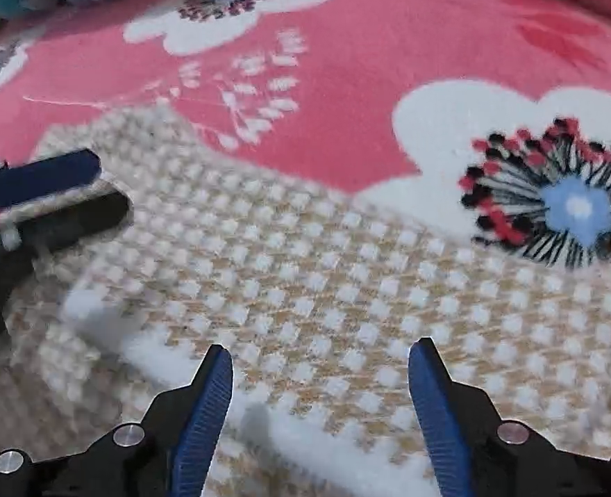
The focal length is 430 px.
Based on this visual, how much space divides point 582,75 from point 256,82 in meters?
0.25

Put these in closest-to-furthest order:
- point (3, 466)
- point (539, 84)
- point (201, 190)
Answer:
1. point (3, 466)
2. point (201, 190)
3. point (539, 84)

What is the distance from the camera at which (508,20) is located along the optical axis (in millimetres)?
302

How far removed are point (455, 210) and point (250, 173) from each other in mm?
108

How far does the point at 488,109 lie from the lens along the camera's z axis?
0.25 metres

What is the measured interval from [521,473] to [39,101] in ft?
1.67

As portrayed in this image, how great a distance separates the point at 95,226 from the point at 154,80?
25.5 centimetres

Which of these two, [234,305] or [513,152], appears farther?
[513,152]

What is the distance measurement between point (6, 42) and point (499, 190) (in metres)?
0.83

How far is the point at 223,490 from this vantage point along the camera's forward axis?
13.0 centimetres

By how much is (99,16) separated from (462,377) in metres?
0.62

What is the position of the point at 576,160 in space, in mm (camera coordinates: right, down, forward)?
(163, -53, 216)

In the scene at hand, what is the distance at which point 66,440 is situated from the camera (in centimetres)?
15.2

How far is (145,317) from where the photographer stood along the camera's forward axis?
0.17 meters

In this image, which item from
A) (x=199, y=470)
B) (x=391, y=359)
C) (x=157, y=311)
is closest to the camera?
(x=199, y=470)

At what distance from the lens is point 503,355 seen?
5.27 inches

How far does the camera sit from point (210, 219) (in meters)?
0.19

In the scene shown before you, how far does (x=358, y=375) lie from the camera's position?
14.3 cm

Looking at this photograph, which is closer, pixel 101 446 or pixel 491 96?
pixel 101 446

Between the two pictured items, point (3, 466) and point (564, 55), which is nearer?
point (3, 466)

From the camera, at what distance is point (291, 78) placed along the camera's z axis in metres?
0.30

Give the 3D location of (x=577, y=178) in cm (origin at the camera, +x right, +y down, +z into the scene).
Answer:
(15.8, -4.1, 21.0)

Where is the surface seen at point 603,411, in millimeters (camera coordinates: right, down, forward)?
(104, 57, 115)
